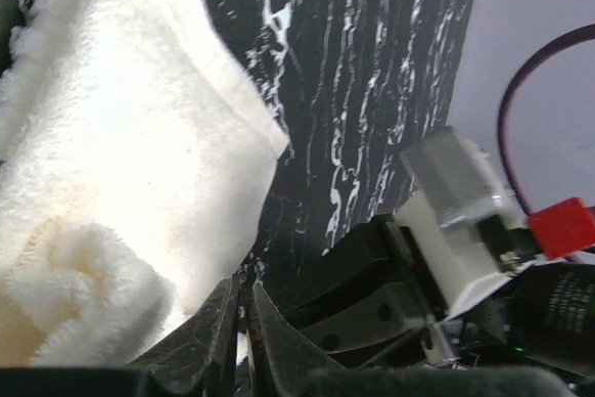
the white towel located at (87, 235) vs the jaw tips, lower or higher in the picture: Higher.
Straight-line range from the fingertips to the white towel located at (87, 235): 2.2 inches.
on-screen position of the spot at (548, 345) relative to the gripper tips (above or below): Below.
